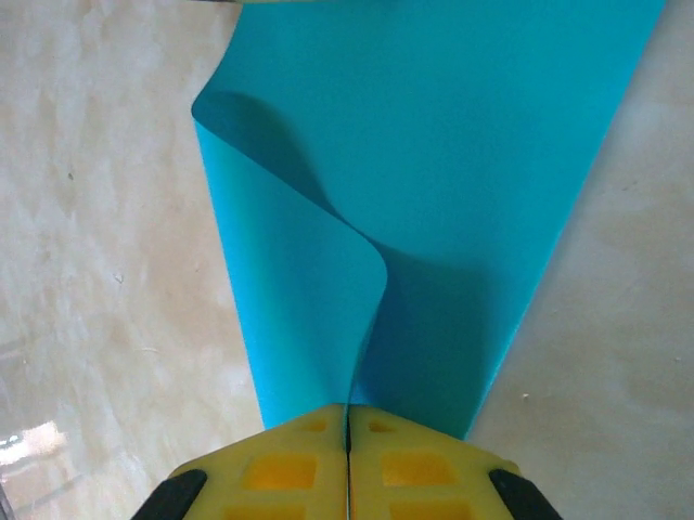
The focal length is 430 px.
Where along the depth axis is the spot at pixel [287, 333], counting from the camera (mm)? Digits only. 108
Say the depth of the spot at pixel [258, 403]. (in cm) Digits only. 11.6
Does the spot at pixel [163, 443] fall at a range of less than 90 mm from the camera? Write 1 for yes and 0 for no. 0
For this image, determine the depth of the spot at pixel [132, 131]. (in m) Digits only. 0.151
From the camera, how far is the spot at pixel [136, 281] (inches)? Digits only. 6.0
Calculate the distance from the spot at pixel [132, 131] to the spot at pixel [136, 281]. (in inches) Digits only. 2.1
